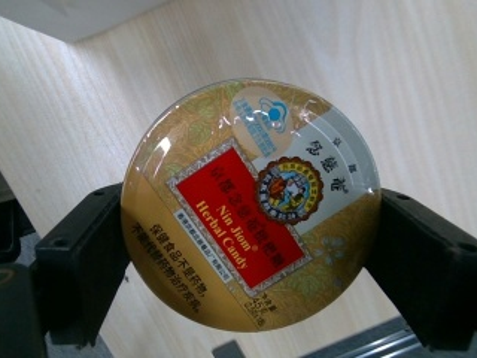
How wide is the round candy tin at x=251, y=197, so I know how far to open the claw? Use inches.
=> About 2.7 inches.
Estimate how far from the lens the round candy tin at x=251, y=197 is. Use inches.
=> About 3.2 inches.
